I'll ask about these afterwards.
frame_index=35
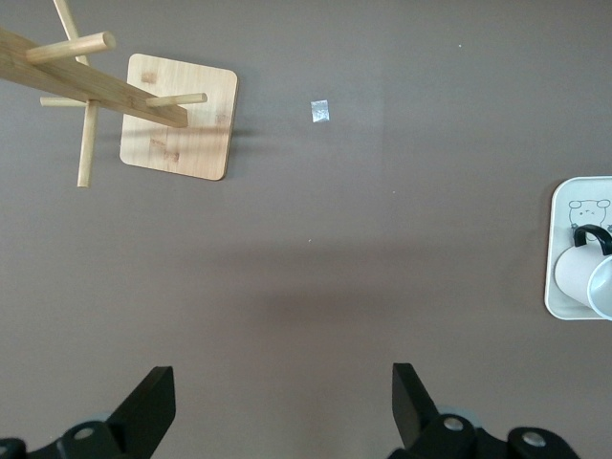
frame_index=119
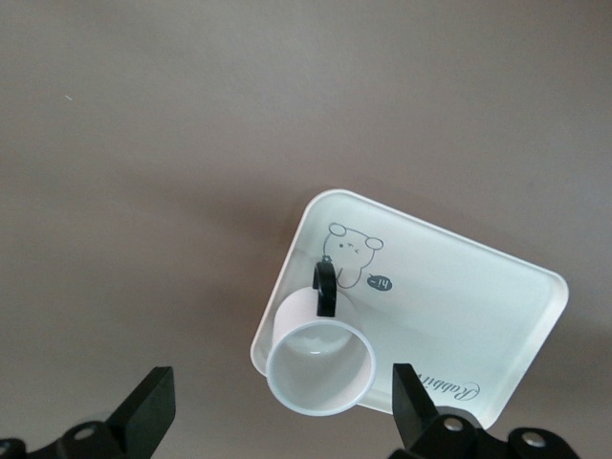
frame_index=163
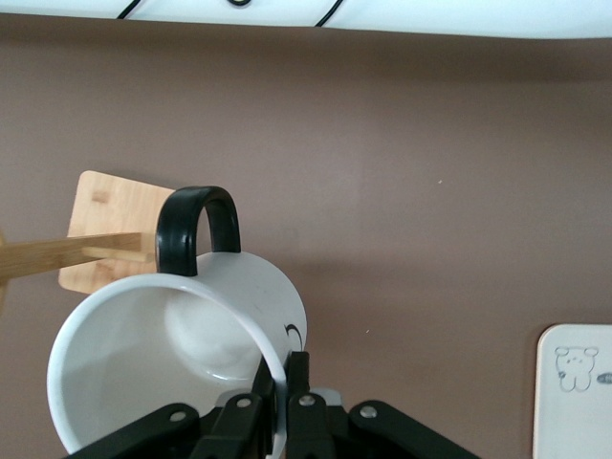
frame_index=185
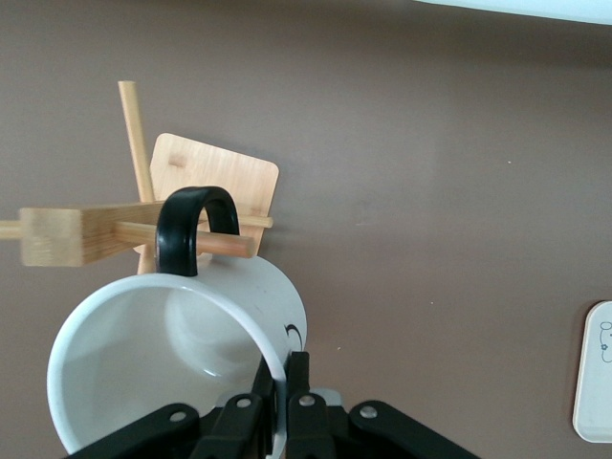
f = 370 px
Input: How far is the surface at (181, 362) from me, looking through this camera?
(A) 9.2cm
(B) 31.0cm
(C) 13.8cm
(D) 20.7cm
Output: D
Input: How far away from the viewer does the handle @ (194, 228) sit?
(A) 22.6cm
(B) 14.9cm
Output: B
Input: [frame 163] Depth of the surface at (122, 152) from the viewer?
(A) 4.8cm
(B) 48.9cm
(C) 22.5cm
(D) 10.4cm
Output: B
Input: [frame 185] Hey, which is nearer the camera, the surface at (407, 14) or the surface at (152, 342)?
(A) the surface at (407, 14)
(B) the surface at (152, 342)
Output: B
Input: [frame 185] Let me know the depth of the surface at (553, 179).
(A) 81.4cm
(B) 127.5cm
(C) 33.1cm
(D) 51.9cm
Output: D
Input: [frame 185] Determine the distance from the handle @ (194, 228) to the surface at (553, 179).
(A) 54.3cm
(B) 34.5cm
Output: A
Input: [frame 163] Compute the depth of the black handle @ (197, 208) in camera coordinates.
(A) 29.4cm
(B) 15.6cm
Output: B
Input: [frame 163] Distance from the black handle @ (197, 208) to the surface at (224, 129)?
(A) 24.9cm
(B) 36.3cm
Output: B
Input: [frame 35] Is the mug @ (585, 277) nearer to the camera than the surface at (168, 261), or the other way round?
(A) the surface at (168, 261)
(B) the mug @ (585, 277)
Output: B
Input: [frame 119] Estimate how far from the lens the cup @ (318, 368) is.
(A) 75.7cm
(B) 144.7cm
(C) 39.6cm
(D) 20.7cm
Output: C
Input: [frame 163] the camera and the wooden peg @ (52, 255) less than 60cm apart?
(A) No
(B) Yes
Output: B
